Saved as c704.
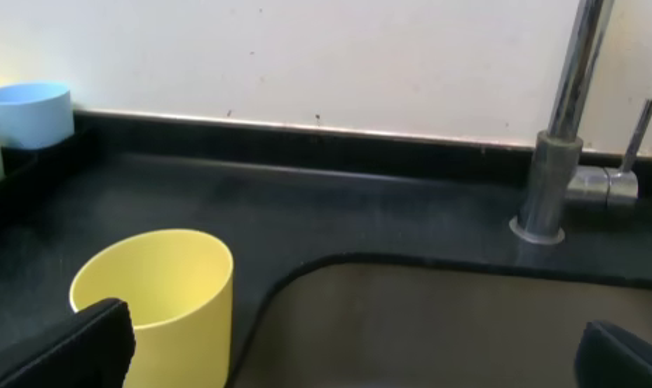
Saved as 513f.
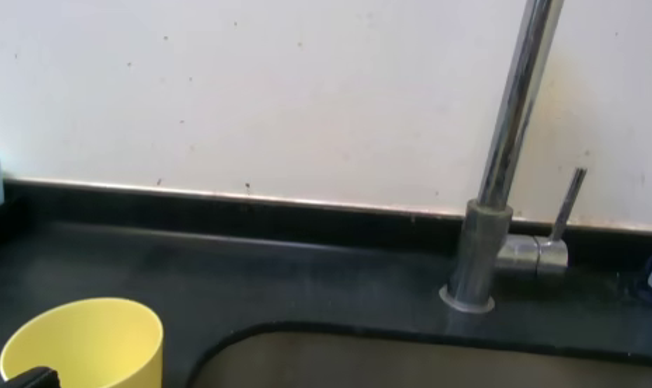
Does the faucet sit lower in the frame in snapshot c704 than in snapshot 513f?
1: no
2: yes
1

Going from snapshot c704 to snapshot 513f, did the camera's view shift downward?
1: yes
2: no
2

